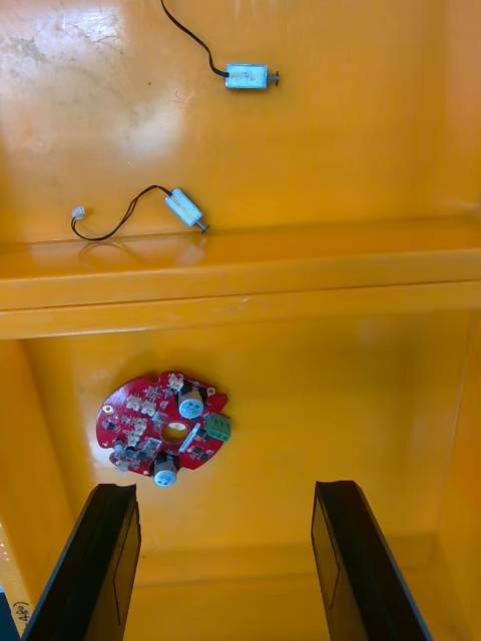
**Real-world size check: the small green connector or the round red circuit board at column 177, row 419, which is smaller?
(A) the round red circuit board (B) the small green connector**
B

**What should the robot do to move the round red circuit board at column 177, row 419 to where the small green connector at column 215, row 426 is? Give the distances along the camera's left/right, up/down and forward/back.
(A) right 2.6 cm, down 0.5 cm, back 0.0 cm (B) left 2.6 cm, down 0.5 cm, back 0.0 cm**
A

